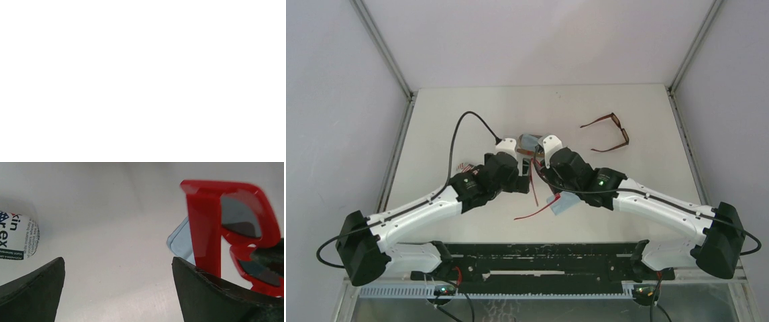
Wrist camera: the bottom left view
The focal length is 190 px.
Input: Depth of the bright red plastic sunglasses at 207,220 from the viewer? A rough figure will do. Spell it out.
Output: Ten centimetres.
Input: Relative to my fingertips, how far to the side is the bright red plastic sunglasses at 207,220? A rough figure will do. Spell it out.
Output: Right: five centimetres.
